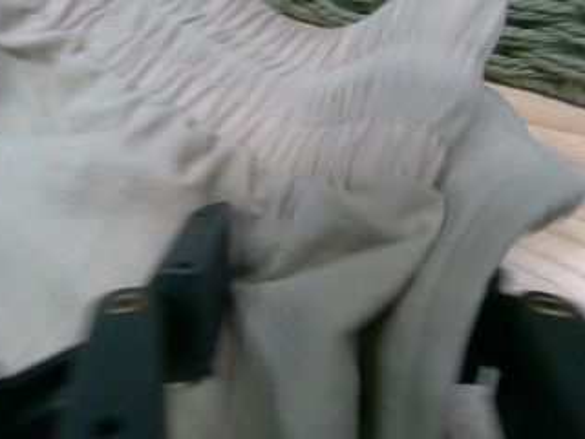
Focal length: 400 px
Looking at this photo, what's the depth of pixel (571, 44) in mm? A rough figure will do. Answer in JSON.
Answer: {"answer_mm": 124}
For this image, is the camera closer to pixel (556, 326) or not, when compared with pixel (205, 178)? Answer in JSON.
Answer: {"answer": true}
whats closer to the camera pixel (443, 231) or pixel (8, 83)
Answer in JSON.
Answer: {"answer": "pixel (443, 231)"}
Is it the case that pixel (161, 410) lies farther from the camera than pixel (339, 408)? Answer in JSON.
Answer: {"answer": false}
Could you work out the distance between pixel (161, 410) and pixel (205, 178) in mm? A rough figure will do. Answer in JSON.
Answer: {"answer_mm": 72}
